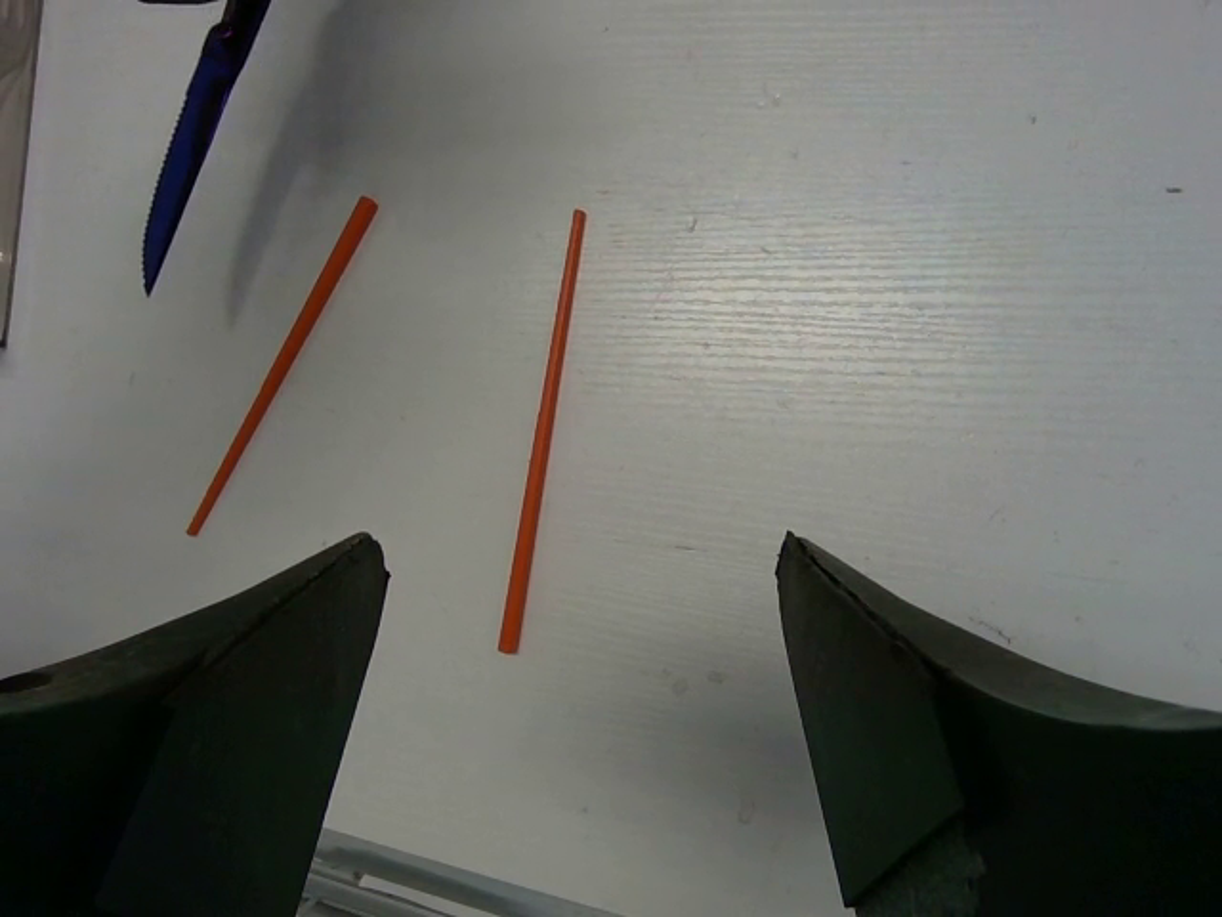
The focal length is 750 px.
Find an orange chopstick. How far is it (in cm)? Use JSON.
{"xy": [363, 214], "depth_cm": 33.9}
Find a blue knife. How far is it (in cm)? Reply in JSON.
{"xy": [231, 39], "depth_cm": 31.5}
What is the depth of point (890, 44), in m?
0.27
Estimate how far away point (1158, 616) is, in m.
0.25
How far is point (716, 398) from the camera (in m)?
0.29
